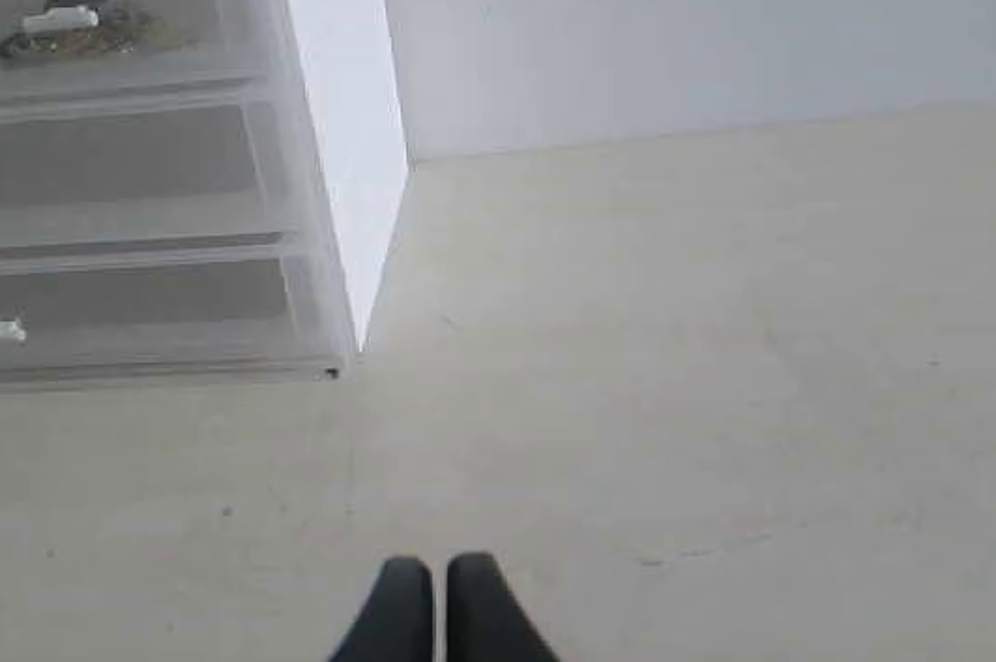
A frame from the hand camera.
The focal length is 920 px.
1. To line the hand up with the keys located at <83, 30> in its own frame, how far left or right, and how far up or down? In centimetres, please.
left 15.0; up 7.1
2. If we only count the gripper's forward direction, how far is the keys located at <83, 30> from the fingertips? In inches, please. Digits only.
12.7
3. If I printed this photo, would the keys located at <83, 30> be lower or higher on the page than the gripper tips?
higher
